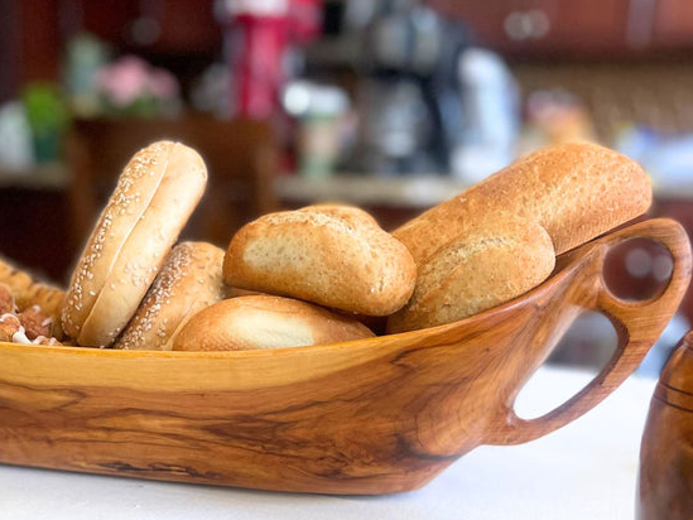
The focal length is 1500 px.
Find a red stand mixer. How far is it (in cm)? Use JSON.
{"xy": [264, 30], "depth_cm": 293.5}
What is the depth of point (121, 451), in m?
0.832
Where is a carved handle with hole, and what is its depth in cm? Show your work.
Position in the image: (620, 314)
Opposite edges: (514, 443), (675, 224)
Size in the image = sqrt((675 - 514)^2 + (443 - 224)^2) = 272 px
Physical size: about 14.3 cm
Distance = focal length * physical size / size in the image = 1500 * 14.3 / 272 = 78.9 cm
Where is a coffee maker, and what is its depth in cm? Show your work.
Position in the image: (408, 92)
Opposite edges: (399, 174), (418, 5)
Size in the image = sqrt((418 - 399)^2 + (174 - 5)^2) = 170 px
Physical size: about 29.9 cm
Distance = focal length * physical size / size in the image = 1500 * 29.9 / 170 = 263.8 cm
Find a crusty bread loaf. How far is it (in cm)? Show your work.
Position in the image: (542, 200)
Opposite edges: (393, 235), (648, 177)
Size in the image = sqrt((648 - 393)^2 + (235 - 177)^2) = 262 px
Physical size: about 14.3 cm
Distance = focal length * physical size / size in the image = 1500 * 14.3 / 262 = 81.9 cm
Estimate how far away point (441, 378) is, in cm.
77.1
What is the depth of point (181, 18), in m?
3.715
